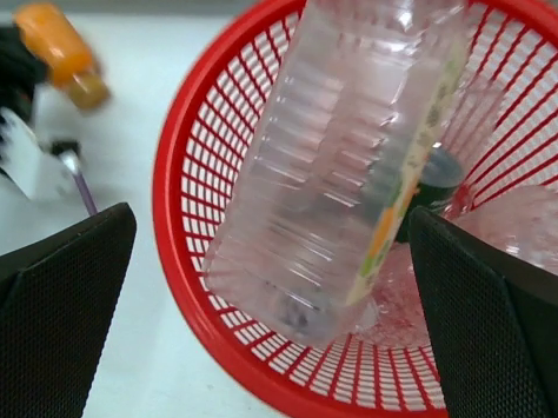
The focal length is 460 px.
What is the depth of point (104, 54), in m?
0.547
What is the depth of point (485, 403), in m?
0.088
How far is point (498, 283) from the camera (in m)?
0.084
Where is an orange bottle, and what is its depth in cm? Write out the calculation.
Location: (50, 37)
Edge pixels: (28, 5), (98, 105)
Apparent size = sqrt((98 - 28)^2 + (105 - 5)^2) = 122 px
Physical size ≈ 12.9 cm
Depth = focal length * physical size / apparent size = 460 * 12.9 / 122 = 48.6 cm
